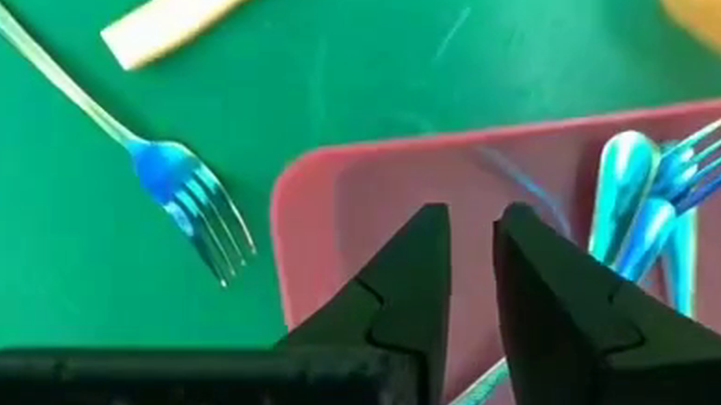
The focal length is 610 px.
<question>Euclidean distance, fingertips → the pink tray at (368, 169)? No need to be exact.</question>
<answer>6 in</answer>
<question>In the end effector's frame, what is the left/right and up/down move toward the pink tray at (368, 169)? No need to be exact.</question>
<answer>left: 1 in and down: 2 in</answer>
